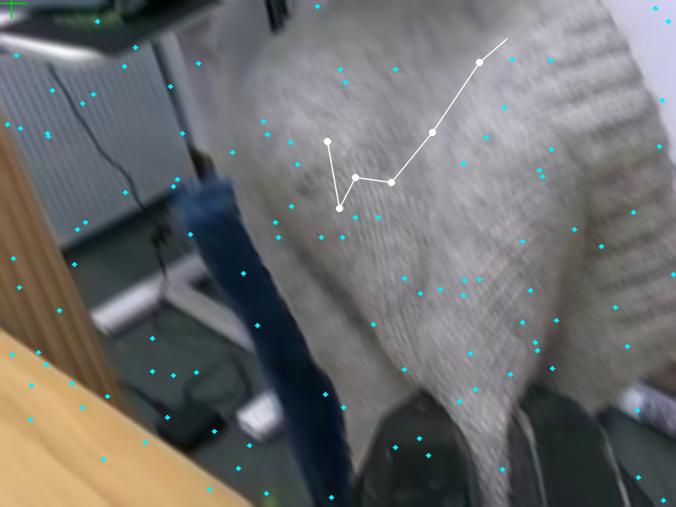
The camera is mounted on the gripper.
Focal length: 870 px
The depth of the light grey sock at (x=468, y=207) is 95 millimeters.
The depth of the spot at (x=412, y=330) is 94 millimeters.
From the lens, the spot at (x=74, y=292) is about 516 millimeters away.
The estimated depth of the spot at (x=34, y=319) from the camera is 502 millimeters.
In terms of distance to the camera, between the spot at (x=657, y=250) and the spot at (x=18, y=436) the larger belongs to the spot at (x=18, y=436).
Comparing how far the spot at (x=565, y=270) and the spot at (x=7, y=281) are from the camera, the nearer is the spot at (x=565, y=270).
